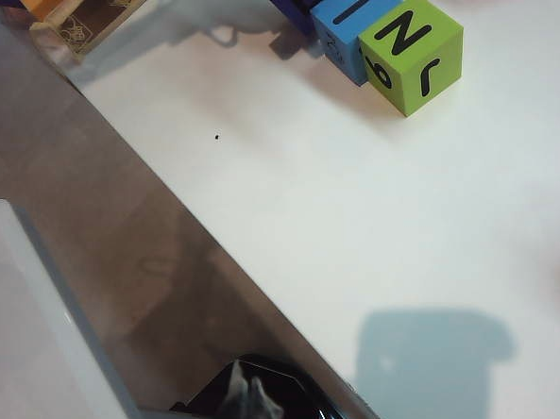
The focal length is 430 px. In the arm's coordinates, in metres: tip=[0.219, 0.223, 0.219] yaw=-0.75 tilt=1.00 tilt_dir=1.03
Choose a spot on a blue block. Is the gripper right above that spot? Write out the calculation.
Blue block: at (340, 19)
Spot straight below the gripper: (373, 410)
Offset right in the image ≈ -0.001 m
Offset up in the image ≈ 0.264 m
Image right, in the arm's axes = (cos(yaw), sin(yaw)) = (cos(-0.75), sin(-0.75)) = (0.732, -0.682)
Image up, in the arm's axes = (-sin(yaw), cos(yaw)) = (0.682, 0.732)
Move = offset right · image right + offset up · image up = -0.001 · (0.732, -0.682) + 0.264 · (0.682, 0.732) = (0.179, 0.194) m
Goal = tip + move = (0.219, 0.223) + (0.179, 0.194) = (0.398, 0.417) m
Length of the move = √(0.179² + 0.194²) = 0.264 m
Lined up (within 0.02 m)? 0.264 ≥ 0.02, so no
